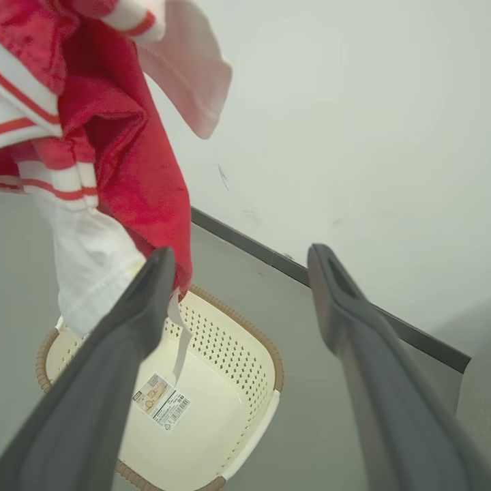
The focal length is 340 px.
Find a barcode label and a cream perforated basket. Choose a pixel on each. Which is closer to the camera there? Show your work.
Barcode label: pixel (161, 401), depth ≈ 53.1 cm
Cream perforated basket: pixel (185, 459), depth ≈ 47.3 cm
Compare the depths: 47.3 < 53.1
Answer: cream perforated basket
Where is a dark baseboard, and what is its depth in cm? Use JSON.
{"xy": [279, 261], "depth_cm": 73.1}
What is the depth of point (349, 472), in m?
0.486
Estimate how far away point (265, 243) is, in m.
0.735
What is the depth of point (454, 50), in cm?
37.2
